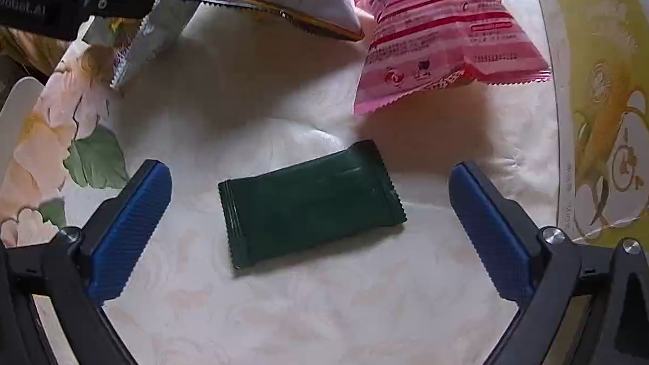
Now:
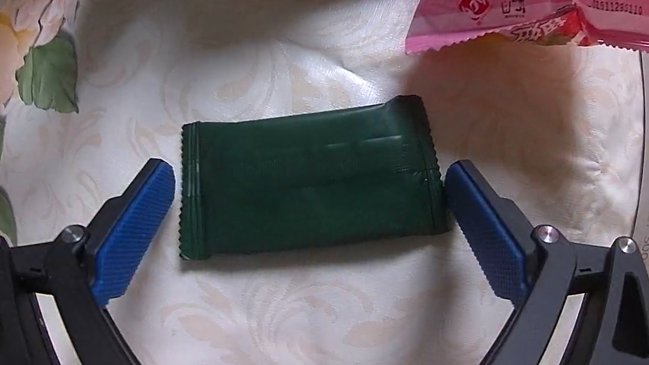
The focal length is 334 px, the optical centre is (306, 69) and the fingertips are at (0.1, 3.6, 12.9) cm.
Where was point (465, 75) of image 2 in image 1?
[402, 118]
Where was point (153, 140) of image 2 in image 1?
[197, 196]
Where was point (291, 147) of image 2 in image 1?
[293, 186]
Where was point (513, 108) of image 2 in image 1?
[440, 133]
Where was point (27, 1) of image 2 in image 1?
[56, 101]
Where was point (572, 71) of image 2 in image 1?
[484, 98]
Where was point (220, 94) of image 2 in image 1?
[239, 159]
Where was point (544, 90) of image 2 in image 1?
[463, 116]
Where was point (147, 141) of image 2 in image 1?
[193, 198]
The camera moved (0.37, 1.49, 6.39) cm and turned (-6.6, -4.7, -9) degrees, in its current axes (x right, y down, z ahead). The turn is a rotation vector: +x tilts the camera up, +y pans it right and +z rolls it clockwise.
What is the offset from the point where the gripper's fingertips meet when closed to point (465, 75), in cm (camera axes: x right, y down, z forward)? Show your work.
In image 1: (402, 118)
Lens distortion: too large to triangulate
Depth ≈ 12.6 cm
Right of the camera ≈ 6.6 cm
Down from the camera ≈ 0.2 cm
From the fingertips = (right, down, depth) - fingertips = (6.6, 0.2, 12.6) - (0.1, 3.6, 12.9) = (6.5, -3.4, -0.3) cm
Between the fingers? no
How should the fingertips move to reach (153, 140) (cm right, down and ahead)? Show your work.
In image 1: (197, 196)
Lens distortion: noticeable, but triangulation still works here
Corrected for the turn = (197, 196) rotated by (6.6, 4.7, 9) degrees = (215, 136)
Disparity in x = 215 - 153 = 62 px
Pixels from centre = 215 - 306 = -91 px
Depth = (focal length * move right - pixels from centre * move ahead) / disparity = (334 * 0.37 - (-91) * 6.39) / 62 = (123.58 - (-581.49)) / 62 = 705.07 / 62 = 11.4 cm
Right of the camera ≈ -5.8 cm
Down from the camera ≈ 2.7 cm
From the fingertips = (right, down, depth) - fingertips = (-5.8, 2.7, 11.4) - (0.1, 3.6, 12.9) = (-5.9, -0.9, -1.5) cm
Between the fingers? no
